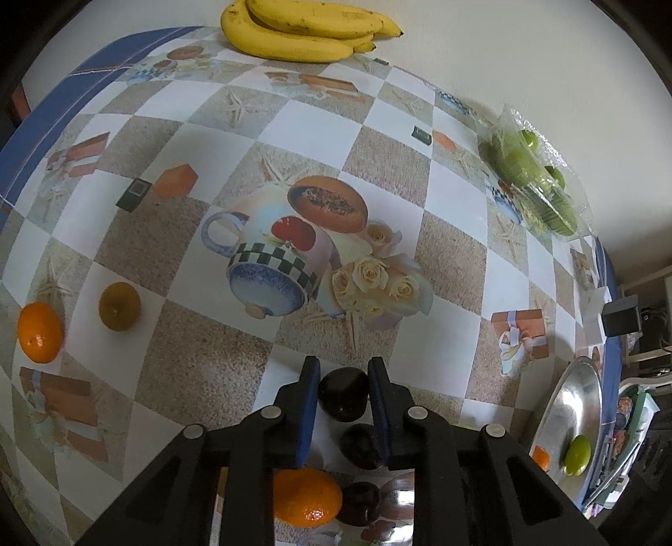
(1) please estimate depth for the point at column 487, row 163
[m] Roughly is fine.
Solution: 0.23 metres
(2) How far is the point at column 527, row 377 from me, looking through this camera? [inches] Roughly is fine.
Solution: 7 inches
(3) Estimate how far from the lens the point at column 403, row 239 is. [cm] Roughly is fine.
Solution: 17 centimetres
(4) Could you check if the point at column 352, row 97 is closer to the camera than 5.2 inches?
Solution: no
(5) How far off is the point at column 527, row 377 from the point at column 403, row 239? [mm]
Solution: 169 millimetres
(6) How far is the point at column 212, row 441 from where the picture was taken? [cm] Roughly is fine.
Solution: 7 centimetres
